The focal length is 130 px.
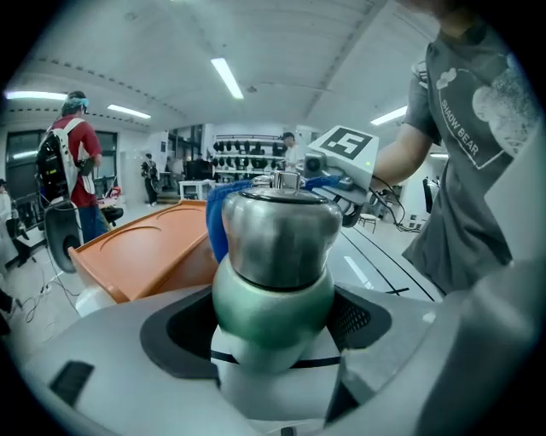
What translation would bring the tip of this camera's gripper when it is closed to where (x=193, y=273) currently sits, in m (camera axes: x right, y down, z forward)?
(-0.095, 0.006, 0.013)

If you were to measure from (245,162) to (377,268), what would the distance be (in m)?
3.65

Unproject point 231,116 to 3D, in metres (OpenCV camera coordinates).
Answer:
(-1.278, -3.277, 3.331)

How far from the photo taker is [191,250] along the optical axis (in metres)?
0.12

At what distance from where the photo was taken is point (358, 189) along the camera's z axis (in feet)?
0.45

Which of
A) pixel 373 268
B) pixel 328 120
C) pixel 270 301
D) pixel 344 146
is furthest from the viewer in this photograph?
pixel 328 120

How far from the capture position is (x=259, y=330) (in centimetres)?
6.8

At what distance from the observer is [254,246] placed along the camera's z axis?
0.07 m

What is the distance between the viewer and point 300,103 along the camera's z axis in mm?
2566

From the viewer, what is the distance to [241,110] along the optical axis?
3.02 meters

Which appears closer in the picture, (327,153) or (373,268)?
(327,153)

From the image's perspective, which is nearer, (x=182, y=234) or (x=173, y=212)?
(x=182, y=234)

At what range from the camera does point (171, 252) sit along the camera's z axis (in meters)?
0.11

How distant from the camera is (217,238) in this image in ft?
0.30

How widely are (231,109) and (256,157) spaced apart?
5.622ft

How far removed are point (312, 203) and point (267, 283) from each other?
0.170 ft

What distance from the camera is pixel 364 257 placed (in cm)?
25.1

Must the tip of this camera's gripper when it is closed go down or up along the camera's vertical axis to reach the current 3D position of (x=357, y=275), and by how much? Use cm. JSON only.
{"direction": "down", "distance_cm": 4.7}

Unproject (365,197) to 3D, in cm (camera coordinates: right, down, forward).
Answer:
(10.9, -2.6, 13.1)

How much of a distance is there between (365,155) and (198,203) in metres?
0.32

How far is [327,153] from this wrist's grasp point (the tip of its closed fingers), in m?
0.15

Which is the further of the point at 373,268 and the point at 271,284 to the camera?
the point at 373,268

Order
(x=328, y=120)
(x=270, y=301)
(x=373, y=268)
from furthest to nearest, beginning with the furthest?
(x=328, y=120)
(x=373, y=268)
(x=270, y=301)

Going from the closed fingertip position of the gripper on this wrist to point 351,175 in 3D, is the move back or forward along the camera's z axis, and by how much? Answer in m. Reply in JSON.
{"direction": "forward", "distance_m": 0.028}

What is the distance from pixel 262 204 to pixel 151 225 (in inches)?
8.39

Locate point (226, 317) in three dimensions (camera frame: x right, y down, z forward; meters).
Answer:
(-0.031, 0.067, 0.074)

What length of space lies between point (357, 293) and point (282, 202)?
0.08 metres
